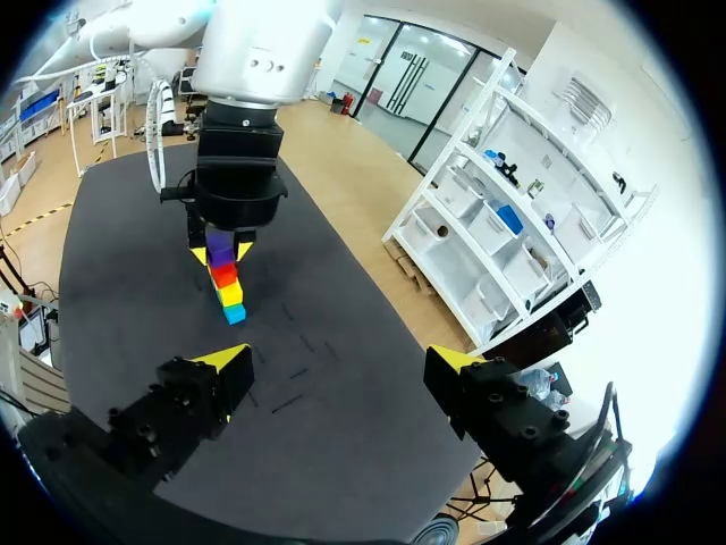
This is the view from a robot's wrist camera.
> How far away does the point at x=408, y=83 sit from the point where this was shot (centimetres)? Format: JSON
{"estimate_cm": 283.3}
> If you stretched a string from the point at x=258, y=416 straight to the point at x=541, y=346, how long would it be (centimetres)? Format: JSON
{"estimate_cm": 175.9}
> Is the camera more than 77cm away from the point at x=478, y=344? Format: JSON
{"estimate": true}
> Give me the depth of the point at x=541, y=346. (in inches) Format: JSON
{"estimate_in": 46.2}
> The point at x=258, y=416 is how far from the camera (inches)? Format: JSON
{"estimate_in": 11.3}
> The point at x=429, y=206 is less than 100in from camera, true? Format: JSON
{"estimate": true}
